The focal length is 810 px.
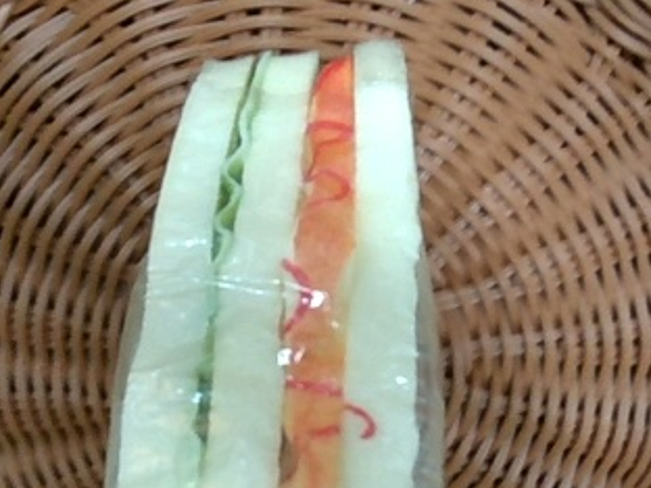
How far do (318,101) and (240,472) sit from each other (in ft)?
0.262

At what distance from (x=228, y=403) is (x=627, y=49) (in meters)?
0.133

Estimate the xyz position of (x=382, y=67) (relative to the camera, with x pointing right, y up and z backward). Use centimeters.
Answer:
(1.2, 3.7, -17.4)

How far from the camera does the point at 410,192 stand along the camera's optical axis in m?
0.156

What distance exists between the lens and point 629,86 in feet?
0.659

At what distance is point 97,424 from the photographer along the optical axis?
0.713ft

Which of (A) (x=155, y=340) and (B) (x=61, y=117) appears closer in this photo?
(A) (x=155, y=340)

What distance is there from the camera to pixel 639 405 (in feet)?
0.686

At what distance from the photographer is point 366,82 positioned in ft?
0.561

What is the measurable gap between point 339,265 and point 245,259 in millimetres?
17

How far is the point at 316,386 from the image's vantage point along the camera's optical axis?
13.2cm

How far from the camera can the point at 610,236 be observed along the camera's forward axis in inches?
7.93

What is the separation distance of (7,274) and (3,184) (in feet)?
0.077

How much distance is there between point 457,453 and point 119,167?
0.116 metres

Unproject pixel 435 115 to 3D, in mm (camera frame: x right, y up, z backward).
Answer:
(27, 31, -202)

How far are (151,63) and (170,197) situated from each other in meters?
0.059

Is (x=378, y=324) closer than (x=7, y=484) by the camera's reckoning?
Yes

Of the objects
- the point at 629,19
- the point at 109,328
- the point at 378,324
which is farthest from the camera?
the point at 109,328

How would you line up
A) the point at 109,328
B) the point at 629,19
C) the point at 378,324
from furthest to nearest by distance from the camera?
the point at 109,328 → the point at 629,19 → the point at 378,324

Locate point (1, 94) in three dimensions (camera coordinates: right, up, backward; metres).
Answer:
(-0.082, 0.037, -0.207)

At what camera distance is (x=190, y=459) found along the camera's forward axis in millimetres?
127

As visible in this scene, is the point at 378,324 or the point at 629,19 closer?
the point at 378,324

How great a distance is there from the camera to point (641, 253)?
7.93 inches
